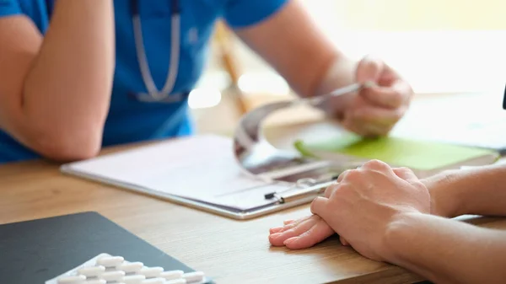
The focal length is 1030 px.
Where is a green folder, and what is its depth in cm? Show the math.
Location: (400, 151)
Edge pixels: (295, 144), (497, 158)
Span in pixels = sqrt((497 - 295)^2 + (158 - 144)^2) = 202 px
True span: about 27.0 cm
Depth = focal length * true span / span in pixels = 1030 * 27.0 / 202 = 137.7 cm
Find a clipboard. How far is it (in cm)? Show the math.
Location: (200, 173)
Edge pixels: (63, 165), (324, 190)
Span in pixels = sqrt((324 - 63)^2 + (190 - 165)^2) = 262 px
True span: about 33.6 cm
Depth = focal length * true span / span in pixels = 1030 * 33.6 / 262 = 132.1 cm
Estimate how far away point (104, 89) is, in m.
1.48
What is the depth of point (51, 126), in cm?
145.4
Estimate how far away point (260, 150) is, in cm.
141.3
